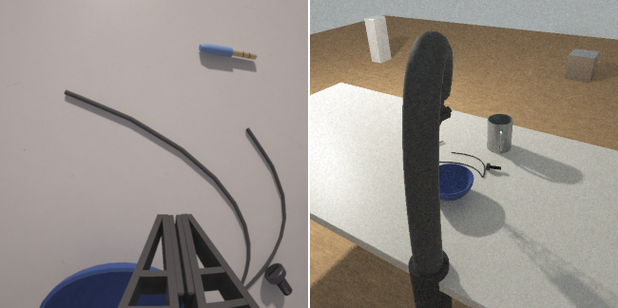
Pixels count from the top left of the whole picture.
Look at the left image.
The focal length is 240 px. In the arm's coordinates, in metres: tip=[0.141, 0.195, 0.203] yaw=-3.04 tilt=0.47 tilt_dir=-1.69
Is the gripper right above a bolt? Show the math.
Bolt: pixel (277, 277)
Where the gripper would land: (141, 187)
Error right in the image ≈ 0.137 m
Error up in the image ≈ -0.097 m
Image right, in the arm's axes = (cos(yaw), sin(yaw)) = (cos(-3.04), sin(-3.04)) = (-0.995, -0.101)
Image up, in the arm's axes = (-sin(yaw), cos(yaw)) = (0.101, -0.995)
Move = error right × image right + error up × image up = 0.137 × (-0.995, -0.101) + (-0.097) × (0.101, -0.995) = (-0.146, 0.083) m
Goal = tip + move = (0.141, 0.195) + (-0.146, 0.083) = (-0.005, 0.278) m
Length of the move = √((-0.146)² + 0.083²) = 0.168 m
Lined up (within 0.02 m)? 0.168 ≥ 0.02, so no
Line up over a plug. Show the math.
Plug: pixel (224, 51)
Where the gripper would land: (141, 187)
Error right in the image ≈ 0.080 m
Error up in the image ≈ 0.129 m
Image right, in the arm's axes = (cos(yaw), sin(yaw)) = (cos(-3.04), sin(-3.04)) = (-0.995, -0.101)
Image up, in the arm's axes = (-sin(yaw), cos(yaw)) = (0.101, -0.995)
Move = error right × image right + error up × image up = 0.080 × (-0.995, -0.101) + 0.129 × (0.101, -0.995) = (-0.067, -0.136) m
Goal = tip + move = (0.141, 0.195) + (-0.067, -0.136) = (0.074, 0.059) m
Length of the move = √((-0.067)² + (-0.136)²) = 0.152 m
Lined up before the move (within 0.02 m)? 0.152 ≥ 0.02, so no
